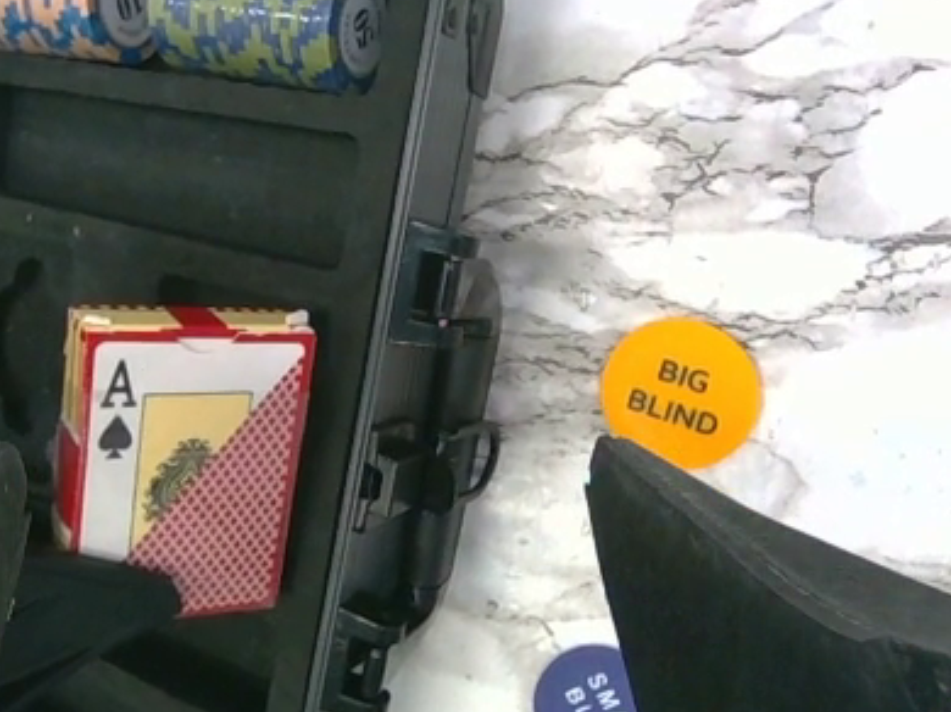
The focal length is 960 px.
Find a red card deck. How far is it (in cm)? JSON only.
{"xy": [186, 398], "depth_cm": 26.2}
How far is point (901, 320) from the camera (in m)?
0.28
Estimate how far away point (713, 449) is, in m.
0.30
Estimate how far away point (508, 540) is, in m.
0.34
